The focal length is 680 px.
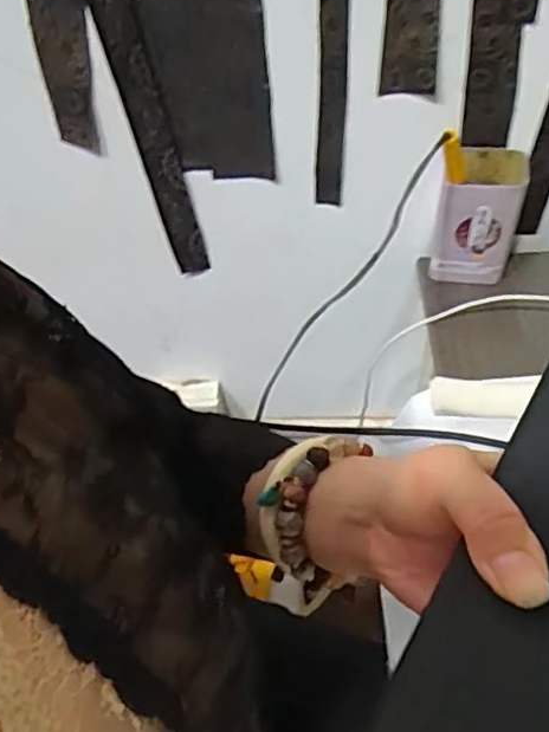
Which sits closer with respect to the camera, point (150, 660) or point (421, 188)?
point (150, 660)

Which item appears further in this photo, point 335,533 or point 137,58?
point 137,58

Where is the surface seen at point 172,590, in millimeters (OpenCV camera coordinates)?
(-46, 102, 302)

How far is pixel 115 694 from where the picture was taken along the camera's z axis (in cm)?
25.8

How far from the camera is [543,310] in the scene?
2.114 ft

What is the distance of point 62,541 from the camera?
0.847ft

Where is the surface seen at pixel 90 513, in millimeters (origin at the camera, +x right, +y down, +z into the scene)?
(-77, 62, 278)

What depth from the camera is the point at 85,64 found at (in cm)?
60.8

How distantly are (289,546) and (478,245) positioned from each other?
425 mm

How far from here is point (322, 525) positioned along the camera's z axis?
1.096ft

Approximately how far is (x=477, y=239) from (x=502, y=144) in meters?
0.09

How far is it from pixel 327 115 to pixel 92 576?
50.4 centimetres

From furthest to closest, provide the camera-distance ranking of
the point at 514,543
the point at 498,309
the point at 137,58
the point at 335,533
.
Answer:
the point at 498,309
the point at 137,58
the point at 335,533
the point at 514,543

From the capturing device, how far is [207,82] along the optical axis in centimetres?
61.9

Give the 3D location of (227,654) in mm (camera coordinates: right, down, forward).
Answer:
(-22, 139, 318)

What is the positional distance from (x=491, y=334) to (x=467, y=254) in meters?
0.08

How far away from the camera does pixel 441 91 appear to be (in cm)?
60.4

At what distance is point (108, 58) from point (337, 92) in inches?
8.05

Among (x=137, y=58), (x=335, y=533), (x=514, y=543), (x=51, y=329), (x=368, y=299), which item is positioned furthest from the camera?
(x=368, y=299)

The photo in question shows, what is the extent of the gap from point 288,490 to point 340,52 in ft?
1.38

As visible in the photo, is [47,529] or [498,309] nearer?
[47,529]

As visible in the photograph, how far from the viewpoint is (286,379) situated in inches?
33.93

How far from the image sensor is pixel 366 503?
304 millimetres
